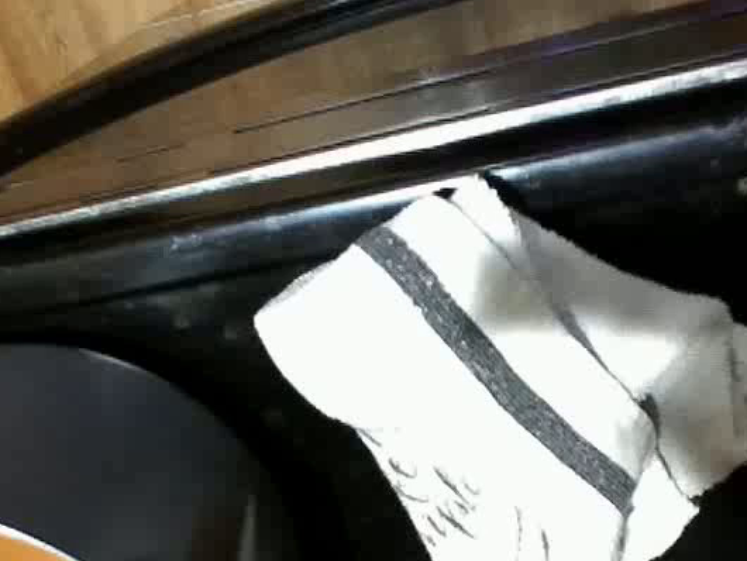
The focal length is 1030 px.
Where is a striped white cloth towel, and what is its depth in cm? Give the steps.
Pixel: (543, 385)
Edge pixels: (390, 484), (666, 288)
Span in the image = √((666 − 390)² + (484 − 288)²) = 339 px
Physical span ≈ 13.0 cm
Distance from the camera = focal length × physical span ÷ span in the image = 1030 × 13.0 ÷ 339 = 39.5 cm
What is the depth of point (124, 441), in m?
0.390
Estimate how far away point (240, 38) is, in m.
0.538
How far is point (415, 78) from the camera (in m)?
0.478
